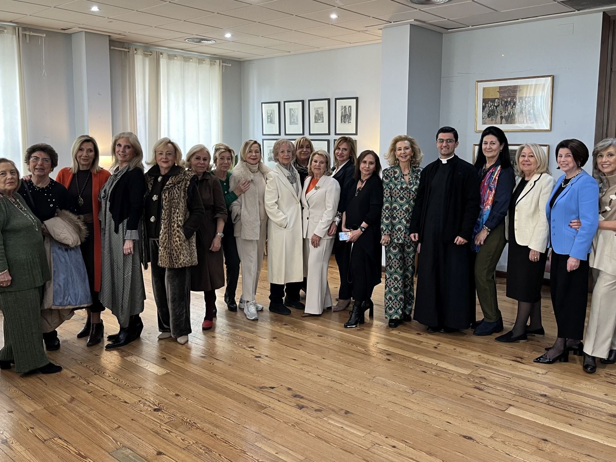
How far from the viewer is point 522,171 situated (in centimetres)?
418

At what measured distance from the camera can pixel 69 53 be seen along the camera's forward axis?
7404mm

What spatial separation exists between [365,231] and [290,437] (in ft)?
6.90

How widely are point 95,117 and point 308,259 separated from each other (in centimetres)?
407

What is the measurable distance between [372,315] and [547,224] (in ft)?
5.66

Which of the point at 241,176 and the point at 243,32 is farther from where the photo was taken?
the point at 243,32

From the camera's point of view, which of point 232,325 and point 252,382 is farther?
point 232,325

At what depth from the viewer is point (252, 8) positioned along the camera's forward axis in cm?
580

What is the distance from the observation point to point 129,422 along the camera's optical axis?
9.98 feet

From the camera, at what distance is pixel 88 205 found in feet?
13.3

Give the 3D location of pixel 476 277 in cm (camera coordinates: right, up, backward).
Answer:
(134, -37, -448)

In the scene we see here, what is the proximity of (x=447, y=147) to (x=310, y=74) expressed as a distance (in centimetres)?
459

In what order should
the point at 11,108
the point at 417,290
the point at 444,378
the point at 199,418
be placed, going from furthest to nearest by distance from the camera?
the point at 11,108 > the point at 417,290 > the point at 444,378 > the point at 199,418

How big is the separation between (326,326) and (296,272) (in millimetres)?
572

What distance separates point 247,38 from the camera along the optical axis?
7.41 m

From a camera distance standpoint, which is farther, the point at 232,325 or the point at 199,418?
the point at 232,325

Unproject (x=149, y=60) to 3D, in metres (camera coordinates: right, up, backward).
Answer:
(-2.27, 2.46, -8.19)

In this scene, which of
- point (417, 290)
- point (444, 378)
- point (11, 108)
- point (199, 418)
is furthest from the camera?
point (11, 108)

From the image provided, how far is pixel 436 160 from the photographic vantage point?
14.5 ft

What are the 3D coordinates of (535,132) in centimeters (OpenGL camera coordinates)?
(253, 110, -626)

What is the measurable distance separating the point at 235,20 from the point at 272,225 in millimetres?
2778

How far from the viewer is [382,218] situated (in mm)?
4627

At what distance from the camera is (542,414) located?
317 cm
